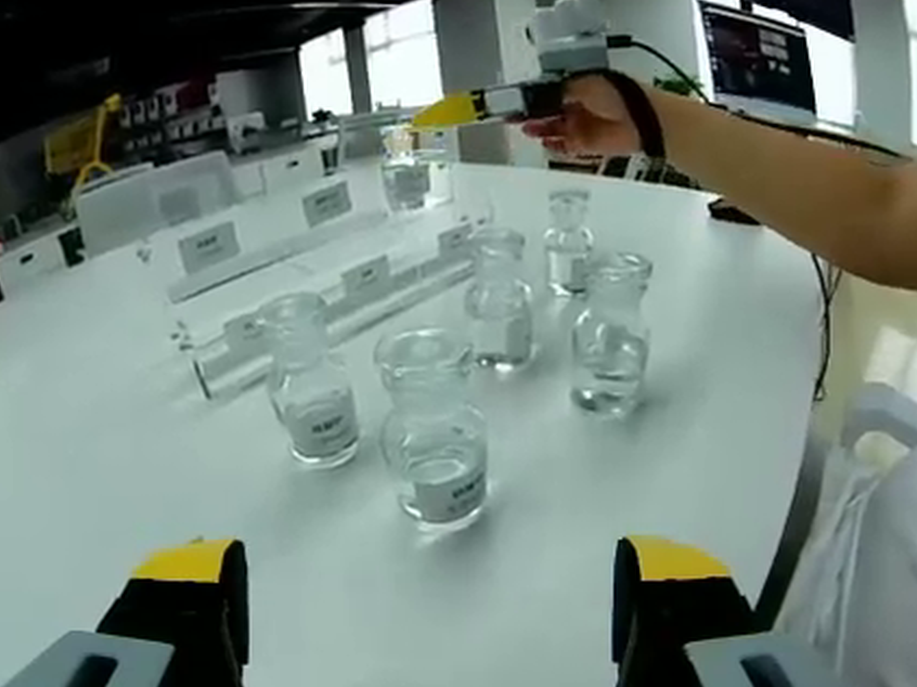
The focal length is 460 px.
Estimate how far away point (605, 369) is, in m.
0.244
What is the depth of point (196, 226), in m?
0.334
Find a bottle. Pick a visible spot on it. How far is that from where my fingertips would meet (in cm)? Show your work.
Where the fingertips would meet: at (421, 500), depth ≈ 12.4 cm
Bottle: at (311, 389), depth ≈ 22.7 cm
Forward = object depth - fingertip depth = 22.7 - 12.4 = 10.3 cm
Right of the fingertips ≈ -5.8 cm
Down from the fingertips ≈ -1.7 cm
Total distance = √(forward² + right² + down²) = √(10.3² + (-5.8)² + (-1.7)²) = 11.9 cm
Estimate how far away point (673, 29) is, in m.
3.386
